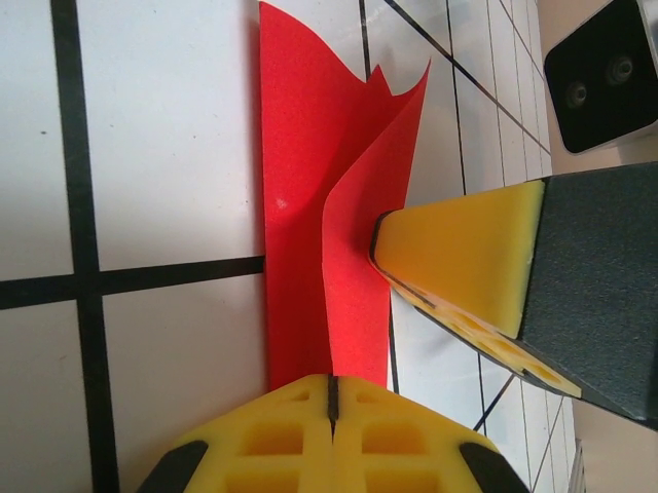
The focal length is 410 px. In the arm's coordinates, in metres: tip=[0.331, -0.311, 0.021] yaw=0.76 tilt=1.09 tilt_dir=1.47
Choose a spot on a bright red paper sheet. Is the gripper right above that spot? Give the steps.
Bright red paper sheet: pixel (339, 138)
Where the gripper would land: (290, 390)
Gap right in the picture ≈ 0.014 m
Gap up in the picture ≈ 0.070 m
Picture right, in the arm's axes = (cos(yaw), sin(yaw)) = (cos(0.76), sin(0.76)) = (0.725, 0.689)
Picture up, in the arm's axes = (-sin(yaw), cos(yaw)) = (-0.689, 0.725)
Move = gap right × picture right + gap up × picture up = 0.014 × (0.725, 0.689) + 0.070 × (-0.689, 0.725) = (-0.038, 0.060) m
New position = tip + move = (0.331, -0.311) + (-0.038, 0.060) = (0.293, -0.251) m
Distance to move = √((-0.038)² + 0.060²) = 0.071 m
Lined up (within 0.02 m)? 0.071 ≥ 0.02, so no
